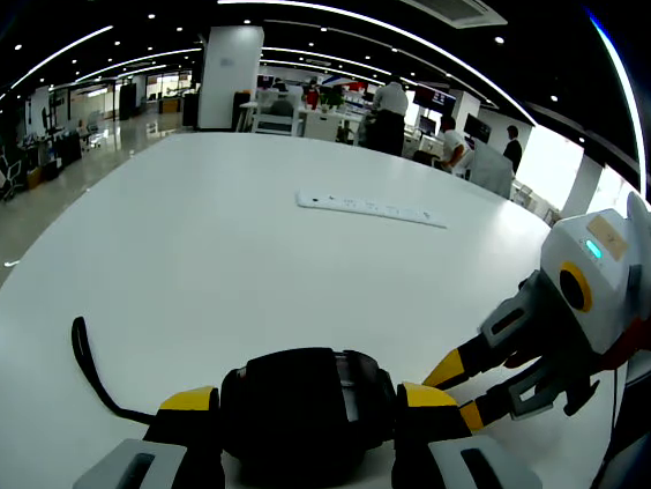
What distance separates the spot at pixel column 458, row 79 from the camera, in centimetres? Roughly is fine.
Its depth is about 449 centimetres.
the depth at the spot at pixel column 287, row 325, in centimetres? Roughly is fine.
About 20 centimetres from the camera.
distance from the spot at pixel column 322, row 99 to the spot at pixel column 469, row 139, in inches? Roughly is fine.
I get 102 inches.
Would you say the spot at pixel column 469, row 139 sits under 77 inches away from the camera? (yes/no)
no
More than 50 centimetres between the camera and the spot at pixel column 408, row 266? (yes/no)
no
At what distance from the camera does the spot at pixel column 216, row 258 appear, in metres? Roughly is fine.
0.24 metres from the camera.
